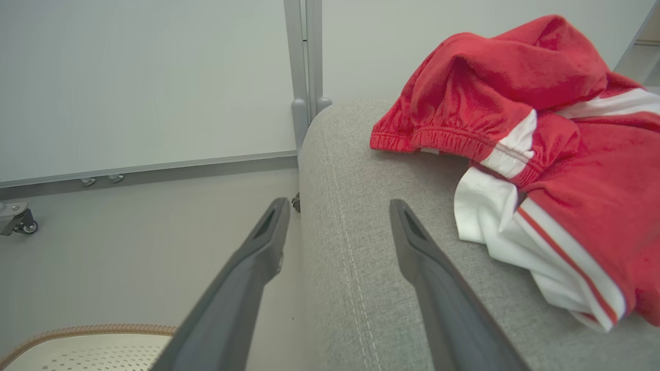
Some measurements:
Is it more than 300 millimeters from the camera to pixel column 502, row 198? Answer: No.
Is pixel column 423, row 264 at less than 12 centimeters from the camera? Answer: Yes.
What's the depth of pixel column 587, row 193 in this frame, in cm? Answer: ~12.2 centimeters.
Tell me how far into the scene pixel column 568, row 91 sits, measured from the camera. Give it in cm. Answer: ~16.0 centimeters.
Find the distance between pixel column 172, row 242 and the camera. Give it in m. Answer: ~0.606 meters.
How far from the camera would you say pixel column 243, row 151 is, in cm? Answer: ~73.3 centimeters.
